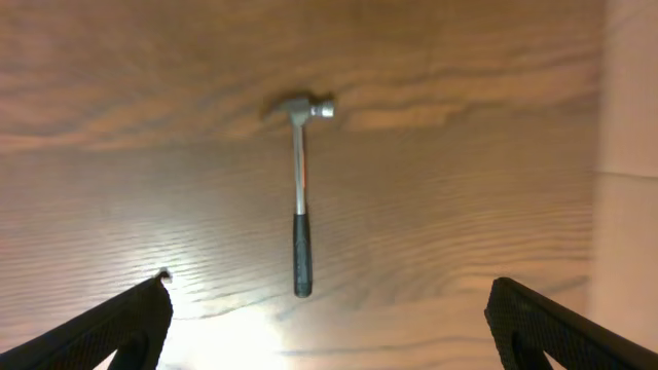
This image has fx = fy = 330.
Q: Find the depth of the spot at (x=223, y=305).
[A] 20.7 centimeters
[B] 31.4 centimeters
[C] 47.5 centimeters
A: [B] 31.4 centimeters
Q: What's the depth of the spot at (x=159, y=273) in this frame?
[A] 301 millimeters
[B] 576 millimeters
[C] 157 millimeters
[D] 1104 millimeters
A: [A] 301 millimeters
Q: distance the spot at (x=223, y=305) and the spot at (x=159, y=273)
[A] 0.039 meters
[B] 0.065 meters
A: [B] 0.065 meters
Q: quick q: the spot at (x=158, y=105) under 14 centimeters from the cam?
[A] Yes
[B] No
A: [B] No
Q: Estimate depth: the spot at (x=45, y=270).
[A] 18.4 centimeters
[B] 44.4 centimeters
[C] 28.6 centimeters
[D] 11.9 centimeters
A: [C] 28.6 centimeters
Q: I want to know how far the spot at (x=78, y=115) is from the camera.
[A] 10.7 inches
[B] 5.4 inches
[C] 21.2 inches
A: [A] 10.7 inches
